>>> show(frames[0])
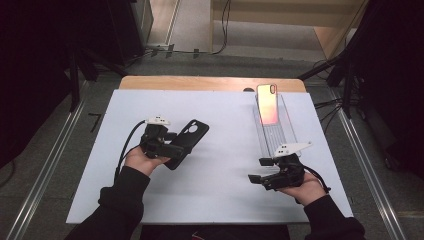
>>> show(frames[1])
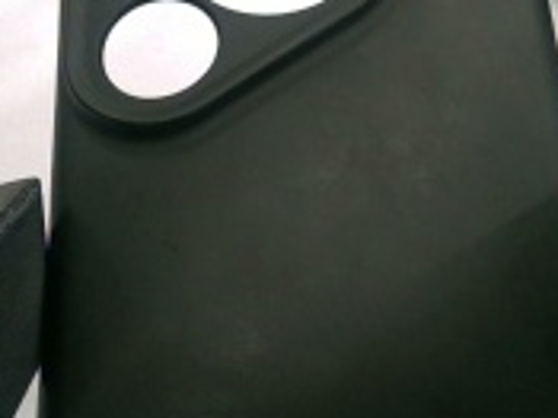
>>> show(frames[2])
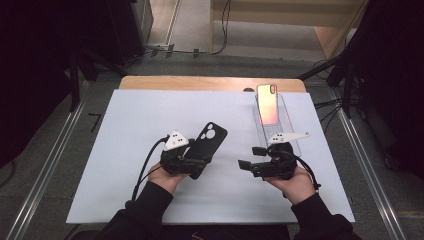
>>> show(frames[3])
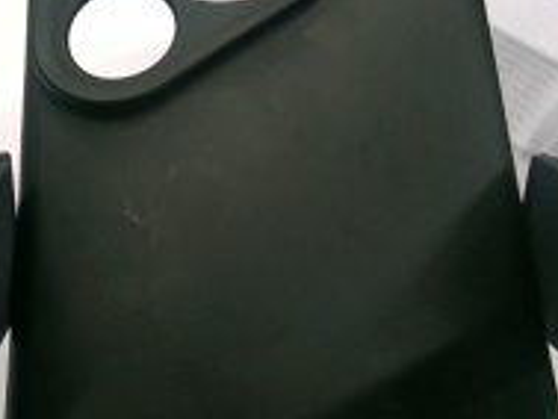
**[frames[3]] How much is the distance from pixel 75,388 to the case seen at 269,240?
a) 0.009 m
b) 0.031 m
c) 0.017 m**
b

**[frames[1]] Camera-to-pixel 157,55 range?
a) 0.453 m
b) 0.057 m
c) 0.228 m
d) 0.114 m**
c

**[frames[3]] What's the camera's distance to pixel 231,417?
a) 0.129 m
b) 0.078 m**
b

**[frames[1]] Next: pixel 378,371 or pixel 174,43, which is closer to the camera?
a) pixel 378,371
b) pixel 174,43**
a

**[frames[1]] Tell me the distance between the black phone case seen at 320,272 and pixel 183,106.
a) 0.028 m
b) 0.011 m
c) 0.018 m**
a

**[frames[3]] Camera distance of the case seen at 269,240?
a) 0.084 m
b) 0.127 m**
a

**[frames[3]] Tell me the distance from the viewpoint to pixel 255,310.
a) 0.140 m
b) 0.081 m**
b

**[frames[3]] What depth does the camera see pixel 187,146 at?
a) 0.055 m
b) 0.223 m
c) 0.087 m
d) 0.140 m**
c

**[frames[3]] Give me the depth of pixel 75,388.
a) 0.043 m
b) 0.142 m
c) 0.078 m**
c

